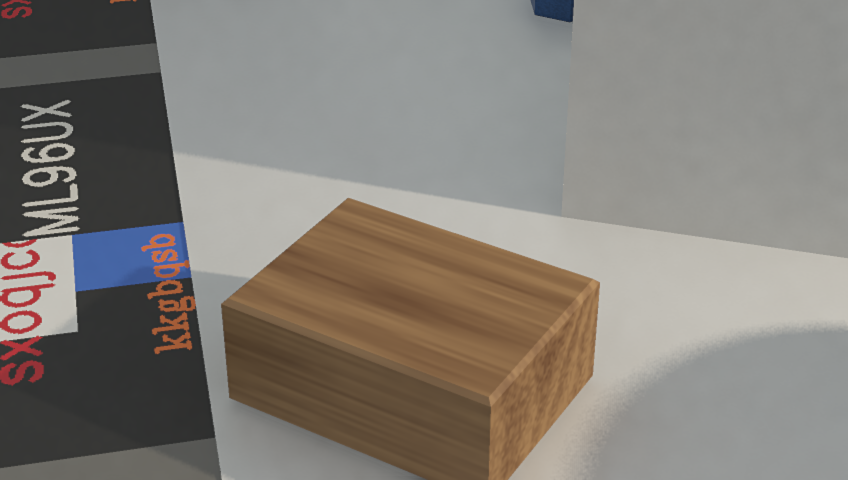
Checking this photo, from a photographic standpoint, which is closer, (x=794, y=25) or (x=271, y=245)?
(x=794, y=25)

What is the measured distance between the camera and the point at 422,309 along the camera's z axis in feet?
0.984

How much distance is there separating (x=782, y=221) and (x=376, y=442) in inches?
4.58

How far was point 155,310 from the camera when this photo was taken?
34.3 centimetres

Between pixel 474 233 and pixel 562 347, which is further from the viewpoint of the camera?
pixel 474 233

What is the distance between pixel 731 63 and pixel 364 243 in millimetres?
90

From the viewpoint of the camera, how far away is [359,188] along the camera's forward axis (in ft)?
1.259

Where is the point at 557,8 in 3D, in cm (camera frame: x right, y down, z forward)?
(3.9, -6.7, 45.8)

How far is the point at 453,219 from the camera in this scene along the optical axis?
0.372 m

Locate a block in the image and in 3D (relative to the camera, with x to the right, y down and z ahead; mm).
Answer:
(412,343), at (-2, 19, 291)

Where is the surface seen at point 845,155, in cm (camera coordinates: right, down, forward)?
(9.2, -1.9, 34.5)

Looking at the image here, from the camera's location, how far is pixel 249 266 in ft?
1.168

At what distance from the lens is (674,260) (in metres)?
0.358

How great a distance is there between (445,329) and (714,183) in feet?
0.305

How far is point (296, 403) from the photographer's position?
1.003 feet

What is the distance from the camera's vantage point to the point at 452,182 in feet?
1.266

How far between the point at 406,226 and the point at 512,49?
135mm

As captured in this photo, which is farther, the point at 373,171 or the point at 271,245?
the point at 373,171
